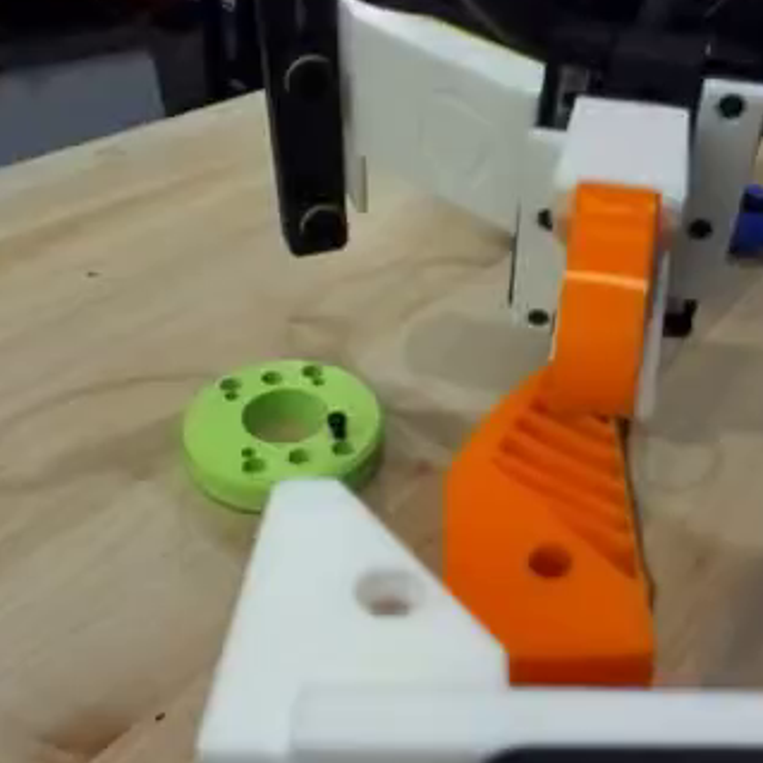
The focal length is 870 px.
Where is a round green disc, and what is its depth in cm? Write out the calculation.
Location: (283, 422)
Opposite edges: (188, 454), (379, 408)
Span in the image = √((379 − 188)² + (454 − 408)²) = 196 px
Actual span ≈ 8.6 cm
Depth = focal length × actual span / span in the image = 870 × 8.6 / 196 = 38.2 cm
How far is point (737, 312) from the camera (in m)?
0.554
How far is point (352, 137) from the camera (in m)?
0.333
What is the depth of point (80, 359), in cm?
44.5
